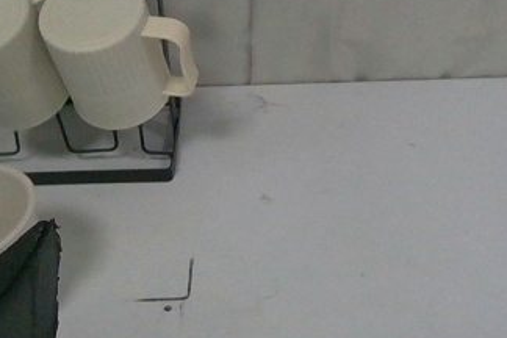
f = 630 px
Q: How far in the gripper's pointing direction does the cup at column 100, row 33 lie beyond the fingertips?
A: 30.8 centimetres
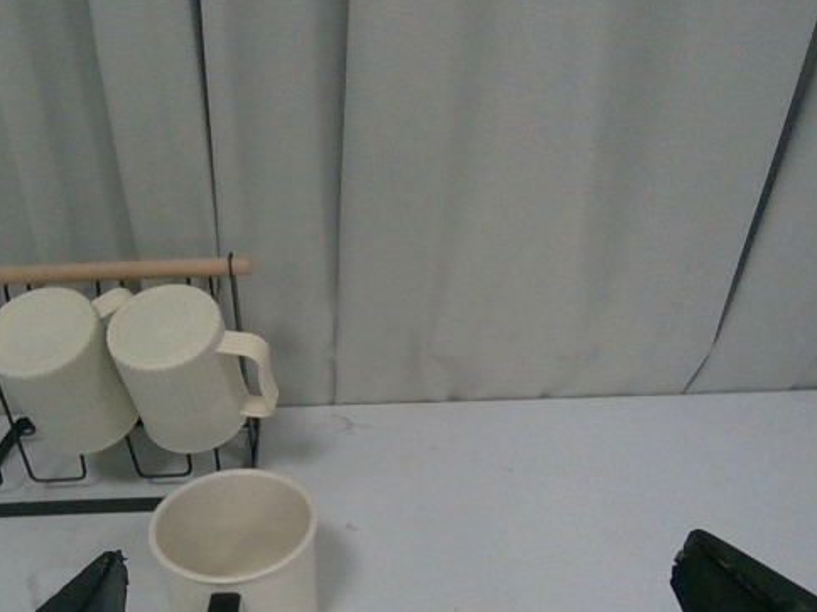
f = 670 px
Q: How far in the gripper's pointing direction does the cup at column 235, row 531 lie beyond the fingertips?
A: 26.3 centimetres
